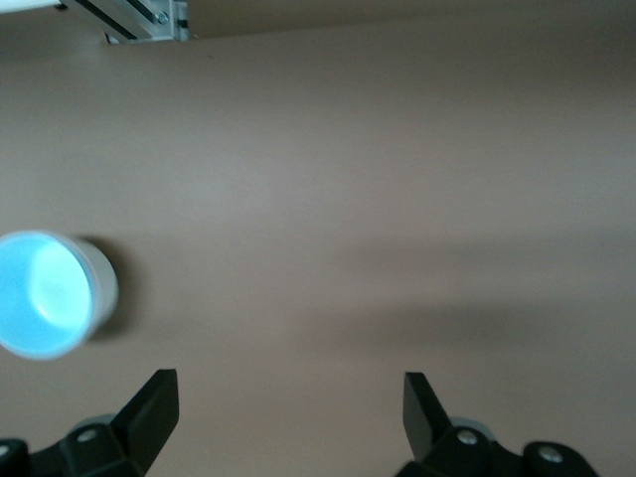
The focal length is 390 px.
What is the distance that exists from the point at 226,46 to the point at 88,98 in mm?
159

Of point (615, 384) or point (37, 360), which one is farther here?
point (37, 360)

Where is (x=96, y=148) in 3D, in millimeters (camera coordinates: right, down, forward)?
(-240, -98, 410)

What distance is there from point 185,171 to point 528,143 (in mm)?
343

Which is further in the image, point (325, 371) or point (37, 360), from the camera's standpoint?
point (37, 360)

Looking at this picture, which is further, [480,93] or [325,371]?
[325,371]

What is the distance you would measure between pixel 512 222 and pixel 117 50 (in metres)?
0.440

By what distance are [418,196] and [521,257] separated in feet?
0.378

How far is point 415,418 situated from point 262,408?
321 mm

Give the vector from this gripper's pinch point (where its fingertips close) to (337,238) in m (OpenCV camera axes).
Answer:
(0.028, -0.061, 0.227)

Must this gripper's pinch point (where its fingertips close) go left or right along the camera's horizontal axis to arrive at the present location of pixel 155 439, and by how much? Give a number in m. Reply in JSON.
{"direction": "left", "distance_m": 0.045}

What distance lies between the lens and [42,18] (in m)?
0.407

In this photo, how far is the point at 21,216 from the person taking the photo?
424 millimetres

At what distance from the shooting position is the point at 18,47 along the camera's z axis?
16.18 inches

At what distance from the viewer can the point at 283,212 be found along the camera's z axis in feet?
1.295

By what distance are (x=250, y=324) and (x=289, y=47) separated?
0.940 feet

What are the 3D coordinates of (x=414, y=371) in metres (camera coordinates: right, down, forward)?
(0.096, 0.134, 0.391)

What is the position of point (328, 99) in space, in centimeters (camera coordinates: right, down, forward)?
(0.8, -14.0, 38.2)

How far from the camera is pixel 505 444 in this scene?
387 millimetres

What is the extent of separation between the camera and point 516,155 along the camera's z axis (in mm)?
367

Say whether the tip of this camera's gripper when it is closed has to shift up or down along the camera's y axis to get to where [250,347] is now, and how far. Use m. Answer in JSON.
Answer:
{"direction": "down", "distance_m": 0.054}

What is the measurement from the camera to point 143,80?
40.0cm

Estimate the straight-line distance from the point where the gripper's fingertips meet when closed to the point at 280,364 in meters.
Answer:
0.255

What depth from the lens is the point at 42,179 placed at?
1.373 feet

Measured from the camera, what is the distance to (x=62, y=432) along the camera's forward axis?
0.438m
